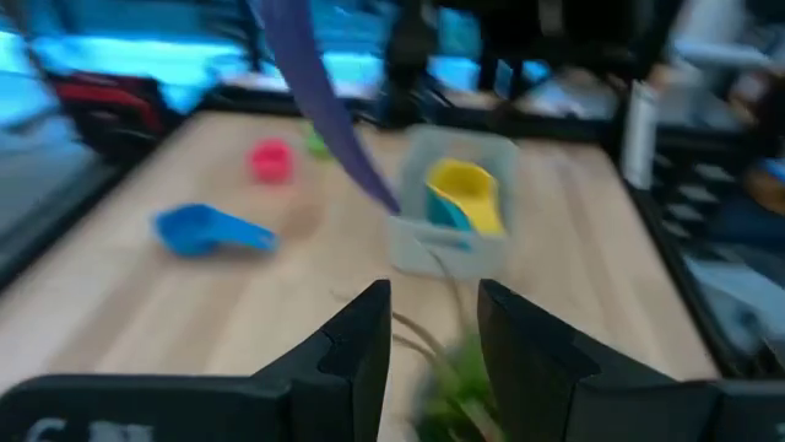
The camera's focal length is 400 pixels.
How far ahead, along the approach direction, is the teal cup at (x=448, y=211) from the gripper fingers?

13.2 inches

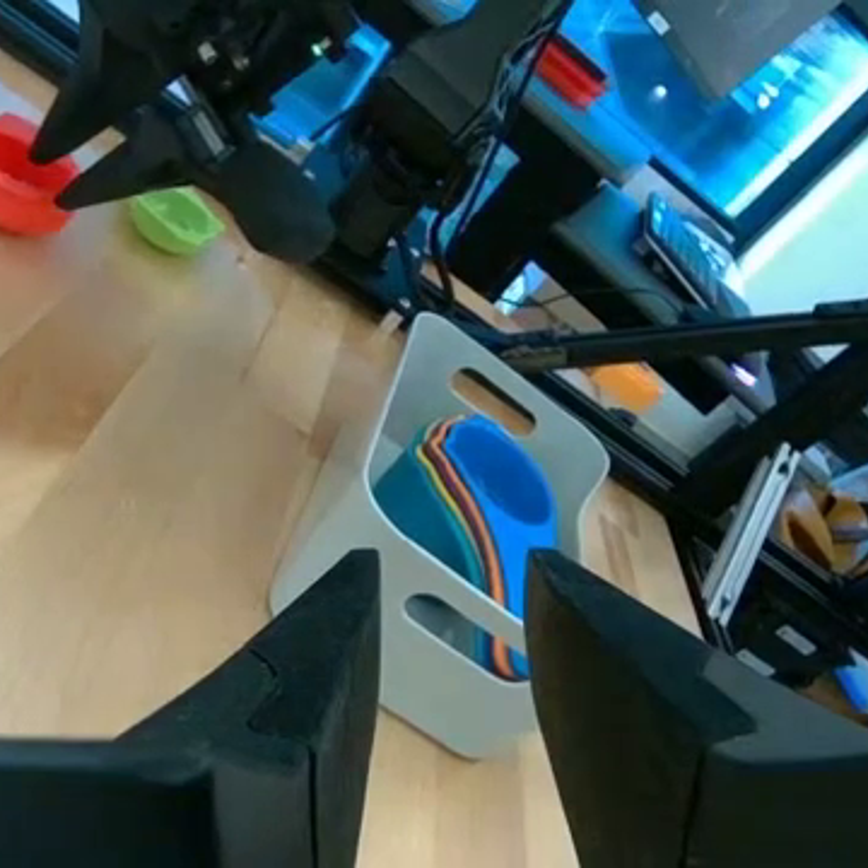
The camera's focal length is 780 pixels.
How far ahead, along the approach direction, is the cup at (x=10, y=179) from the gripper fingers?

11.1 inches

